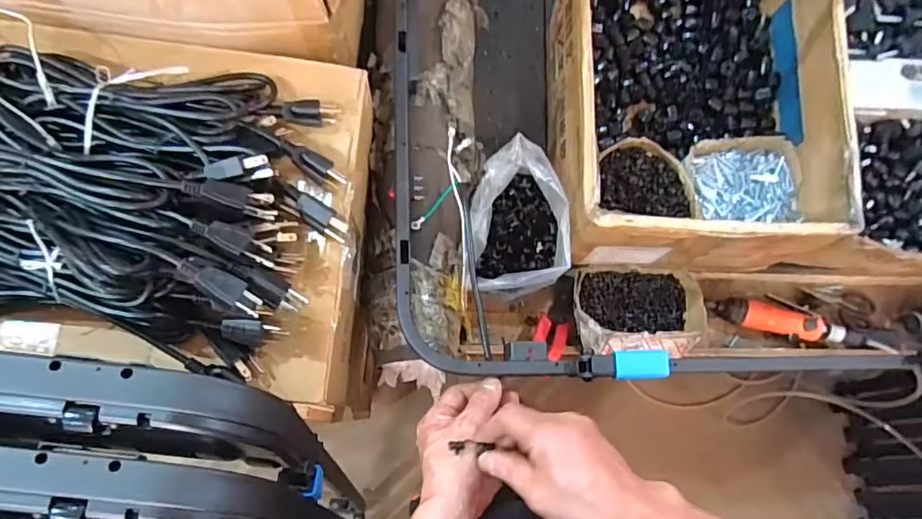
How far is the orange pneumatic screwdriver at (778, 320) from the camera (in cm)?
83.5
